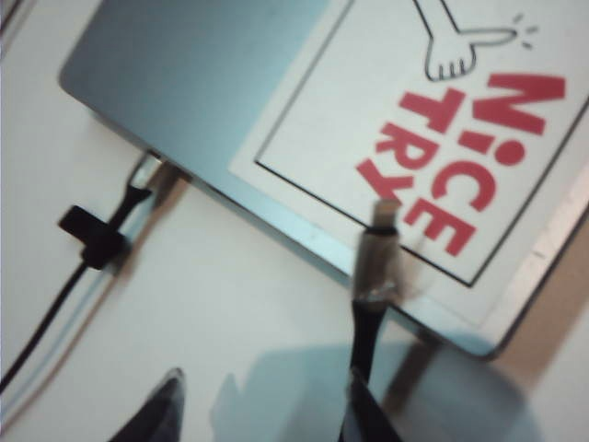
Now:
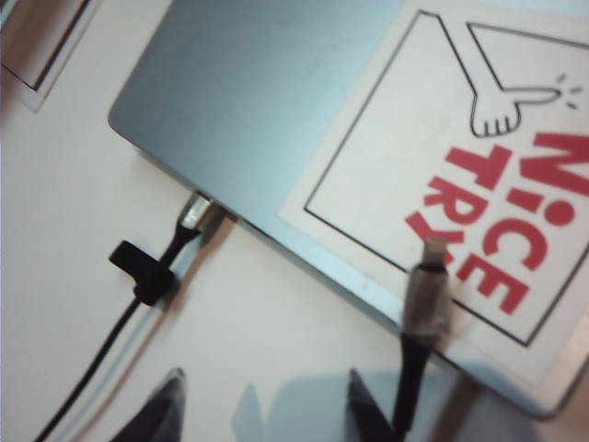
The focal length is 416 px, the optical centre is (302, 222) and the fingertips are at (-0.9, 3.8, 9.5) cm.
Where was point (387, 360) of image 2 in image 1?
[343, 323]
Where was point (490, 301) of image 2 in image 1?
[436, 244]
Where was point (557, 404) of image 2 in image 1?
[499, 342]
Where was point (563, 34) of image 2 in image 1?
out of view
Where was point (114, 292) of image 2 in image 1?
[63, 257]
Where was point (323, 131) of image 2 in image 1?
[276, 81]
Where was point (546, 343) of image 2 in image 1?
[490, 283]
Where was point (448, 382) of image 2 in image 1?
[403, 337]
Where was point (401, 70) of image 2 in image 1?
[358, 15]
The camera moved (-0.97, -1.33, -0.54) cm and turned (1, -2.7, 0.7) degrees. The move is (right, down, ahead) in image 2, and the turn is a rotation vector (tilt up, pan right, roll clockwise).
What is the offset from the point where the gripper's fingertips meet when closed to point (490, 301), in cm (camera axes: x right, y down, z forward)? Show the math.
In image 1: (436, 244)
Lens distortion: small
Without the rotation = (436, 244) rotated by (-1, 2.7, -0.7) degrees = (458, 250)
Shift in y = 250 - 301 = -51 px
Pixels from centre = 250 - 222 = 28 px
Depth = (focal length × move down - pixels from centre × move ahead) / shift = (416 × (-1.33) - 28 × (-0.54)) / (-51) = (-553.28 - (-15.12)) / (-51) = -538.16 / (-51) = 10.6 cm
Right of the camera = (x - centre x) × depth / focal length = (490 - 302) × 10.6 / 416 = 4.8 cm
Down from the camera = (y - centre y) × depth / focal length = (301 - 222) × 10.6 / 416 = 2.0 cm
From the fingertips = (right, down, depth) - fingertips = (4.8, 2.0, 10.6) - (-0.9, 3.8, 9.5) = (5.7, -1.8, 1.1) cm
Between the fingers? no
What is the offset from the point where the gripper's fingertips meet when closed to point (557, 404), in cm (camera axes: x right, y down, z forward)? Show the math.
In image 1: (499, 342)
Lens distortion: small
Without the rotation = (499, 342) rotated by (-1, 2.7, -0.7) degrees = (526, 350)
Shift in y = 350 - 404 = -54 px
Pixels from centre = 350 - 222 = 128 px
Depth = (focal length × move down - pixels from centre × move ahead) / shift = (416 × (-1.33) - 128 × (-0.54)) / (-54) = (-553.28 - (-69.12)) / (-54) = -484.16 / (-54) = 9.0 cm
Right of the camera = (x - centre x) × depth / focal length = (557 - 302) × 9.0 / 416 = 5.5 cm
Down from the camera = (y - centre y) × depth / focal length = (404 - 222) × 9.0 / 416 = 3.9 cm
From the fingertips = (right, down, depth) - fingertips = (5.5, 3.9, 9.0) - (-0.9, 3.8, 9.5) = (6.4, 0.1, -0.5) cm
Between the fingers? no
